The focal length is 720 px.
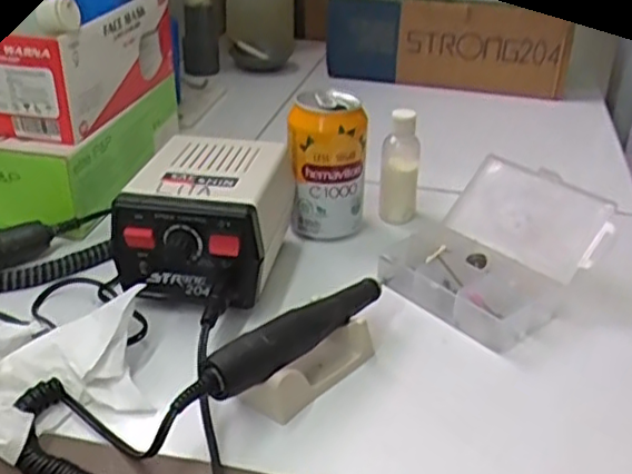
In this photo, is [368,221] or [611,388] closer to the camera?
[611,388]

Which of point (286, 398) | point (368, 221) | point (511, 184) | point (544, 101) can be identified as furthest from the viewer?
point (544, 101)

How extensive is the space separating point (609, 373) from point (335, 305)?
20.6 centimetres

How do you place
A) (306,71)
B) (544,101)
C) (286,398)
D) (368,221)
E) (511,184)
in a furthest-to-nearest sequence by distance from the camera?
(306,71) → (544,101) → (368,221) → (511,184) → (286,398)

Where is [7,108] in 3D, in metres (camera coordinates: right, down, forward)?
(-0.242, -0.101, 0.568)

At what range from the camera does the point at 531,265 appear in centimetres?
52.0

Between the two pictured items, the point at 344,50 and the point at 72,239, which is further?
the point at 344,50

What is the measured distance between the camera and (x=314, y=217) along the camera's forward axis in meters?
0.583

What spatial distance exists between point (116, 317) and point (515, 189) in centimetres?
32.2

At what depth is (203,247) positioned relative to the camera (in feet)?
1.558

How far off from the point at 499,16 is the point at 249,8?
38.1 cm

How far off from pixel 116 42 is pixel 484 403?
408mm

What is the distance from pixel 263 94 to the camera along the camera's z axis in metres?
0.994

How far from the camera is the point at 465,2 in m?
0.844

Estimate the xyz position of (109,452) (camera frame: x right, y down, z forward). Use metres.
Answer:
(-0.112, 0.117, 0.394)

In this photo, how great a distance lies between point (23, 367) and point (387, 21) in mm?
640

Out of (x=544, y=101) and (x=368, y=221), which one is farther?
(x=544, y=101)

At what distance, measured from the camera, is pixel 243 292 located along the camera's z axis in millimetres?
487

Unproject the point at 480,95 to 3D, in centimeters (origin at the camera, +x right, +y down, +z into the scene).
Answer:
(20.0, -17.3, 88.1)

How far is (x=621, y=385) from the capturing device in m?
0.500

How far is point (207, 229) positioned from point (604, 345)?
0.943 ft

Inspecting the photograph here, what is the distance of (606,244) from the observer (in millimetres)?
506

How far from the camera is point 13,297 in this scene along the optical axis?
51.8 cm
